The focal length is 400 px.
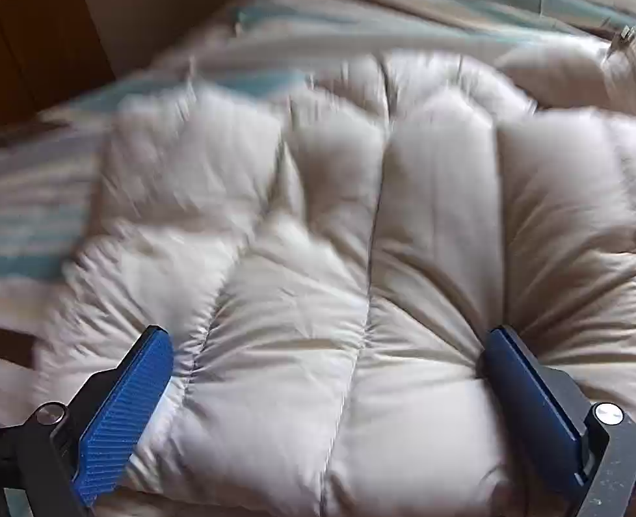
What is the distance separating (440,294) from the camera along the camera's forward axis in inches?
4.65

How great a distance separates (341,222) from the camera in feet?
0.45

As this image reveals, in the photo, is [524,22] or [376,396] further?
[524,22]

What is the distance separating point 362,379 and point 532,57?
0.707ft

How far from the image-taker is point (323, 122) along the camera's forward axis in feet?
0.54

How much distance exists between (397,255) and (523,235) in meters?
0.04

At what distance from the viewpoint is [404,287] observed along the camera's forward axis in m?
0.12

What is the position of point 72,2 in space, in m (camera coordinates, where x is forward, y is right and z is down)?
(0.983, -0.864, -0.849)

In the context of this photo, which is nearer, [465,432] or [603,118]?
[465,432]

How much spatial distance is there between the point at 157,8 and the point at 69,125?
1.04 metres

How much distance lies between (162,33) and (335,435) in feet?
4.64

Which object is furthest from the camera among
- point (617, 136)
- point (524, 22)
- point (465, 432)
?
point (524, 22)

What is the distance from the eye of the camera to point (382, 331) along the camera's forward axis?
0.376 feet

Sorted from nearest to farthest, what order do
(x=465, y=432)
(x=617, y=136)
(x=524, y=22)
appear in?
(x=465, y=432) < (x=617, y=136) < (x=524, y=22)

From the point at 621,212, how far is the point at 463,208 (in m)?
0.05

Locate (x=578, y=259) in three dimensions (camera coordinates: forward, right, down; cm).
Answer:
(9.7, 7.3, 0.2)

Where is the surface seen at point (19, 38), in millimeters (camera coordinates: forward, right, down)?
(824, -917, -632)

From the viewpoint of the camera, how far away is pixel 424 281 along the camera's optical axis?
0.12 meters

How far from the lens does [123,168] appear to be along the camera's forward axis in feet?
0.47

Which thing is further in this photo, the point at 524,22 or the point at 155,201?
the point at 524,22

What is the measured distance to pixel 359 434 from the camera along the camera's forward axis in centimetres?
9.4

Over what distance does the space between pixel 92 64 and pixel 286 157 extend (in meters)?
1.46

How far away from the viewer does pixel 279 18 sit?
16.47 inches
